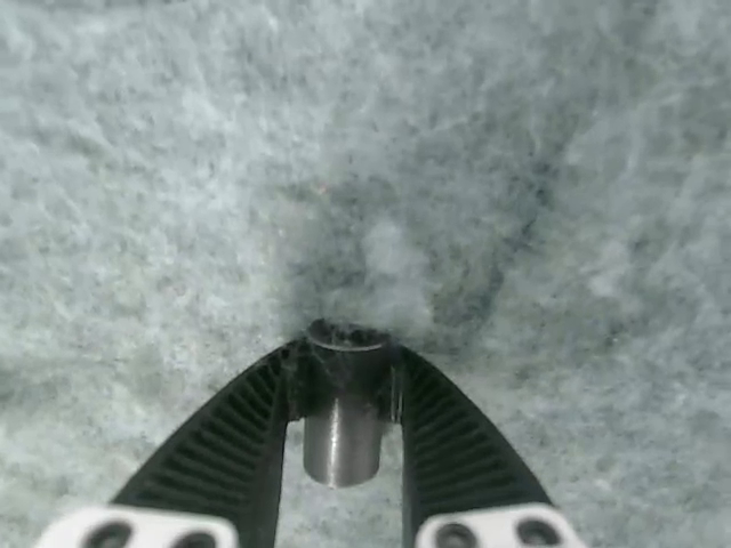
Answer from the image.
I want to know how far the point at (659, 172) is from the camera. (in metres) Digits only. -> 0.101
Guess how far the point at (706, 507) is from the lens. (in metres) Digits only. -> 0.126
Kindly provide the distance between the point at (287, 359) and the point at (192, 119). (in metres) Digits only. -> 0.053
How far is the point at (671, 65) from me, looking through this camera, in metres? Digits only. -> 0.095
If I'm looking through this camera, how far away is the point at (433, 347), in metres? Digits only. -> 0.116
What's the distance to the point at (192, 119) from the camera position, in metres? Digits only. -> 0.103
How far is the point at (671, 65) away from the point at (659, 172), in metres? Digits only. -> 0.020
